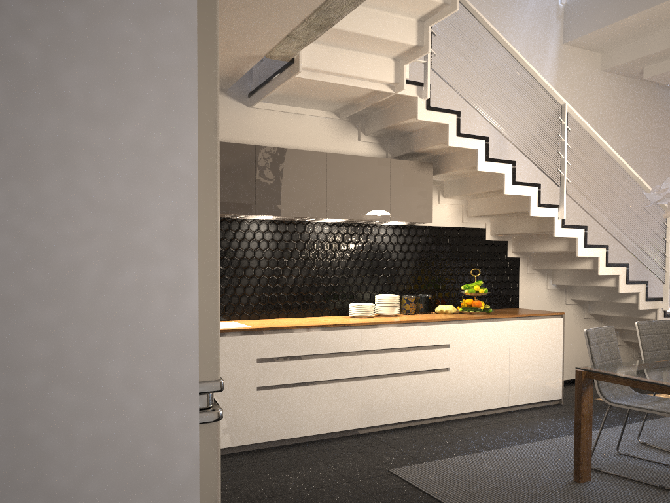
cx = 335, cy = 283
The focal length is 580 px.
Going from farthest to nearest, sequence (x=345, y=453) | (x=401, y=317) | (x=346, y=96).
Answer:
(x=401, y=317) > (x=346, y=96) > (x=345, y=453)

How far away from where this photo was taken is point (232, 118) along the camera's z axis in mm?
4642

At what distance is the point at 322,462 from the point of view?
3933 millimetres

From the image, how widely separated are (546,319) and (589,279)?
810mm

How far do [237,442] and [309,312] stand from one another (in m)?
1.33

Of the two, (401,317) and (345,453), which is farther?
(401,317)

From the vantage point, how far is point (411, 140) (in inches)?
199

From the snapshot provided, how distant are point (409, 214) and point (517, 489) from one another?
2.44 metres

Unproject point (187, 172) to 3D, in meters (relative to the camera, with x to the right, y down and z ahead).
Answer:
(-0.12, -0.09, 0.48)

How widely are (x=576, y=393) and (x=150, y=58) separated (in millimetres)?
3615

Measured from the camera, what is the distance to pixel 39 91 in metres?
0.43

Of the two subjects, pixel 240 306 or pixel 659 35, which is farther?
pixel 659 35

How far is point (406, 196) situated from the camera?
5.00 metres

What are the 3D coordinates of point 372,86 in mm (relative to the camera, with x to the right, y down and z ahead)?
(272, -1421, 4191)

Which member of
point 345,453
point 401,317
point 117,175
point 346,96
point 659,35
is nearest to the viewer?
point 117,175

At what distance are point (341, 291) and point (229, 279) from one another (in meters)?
1.02

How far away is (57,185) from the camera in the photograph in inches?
17.2

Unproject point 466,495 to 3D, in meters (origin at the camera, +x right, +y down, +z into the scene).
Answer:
(0.76, 1.23, 3.37)

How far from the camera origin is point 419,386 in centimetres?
481

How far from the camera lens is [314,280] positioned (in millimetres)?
4997

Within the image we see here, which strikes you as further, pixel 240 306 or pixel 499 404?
pixel 499 404

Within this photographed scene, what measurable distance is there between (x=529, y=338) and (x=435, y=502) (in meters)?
2.53

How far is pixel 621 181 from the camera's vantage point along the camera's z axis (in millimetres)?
5380
